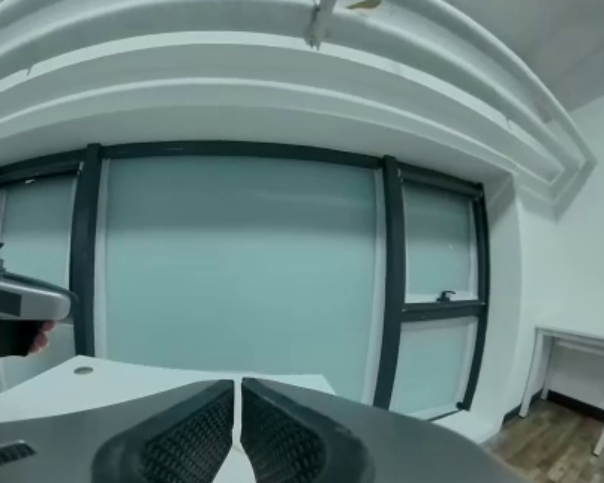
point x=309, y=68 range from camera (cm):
96
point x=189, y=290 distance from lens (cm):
104
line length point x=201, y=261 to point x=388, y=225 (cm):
107
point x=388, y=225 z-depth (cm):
134
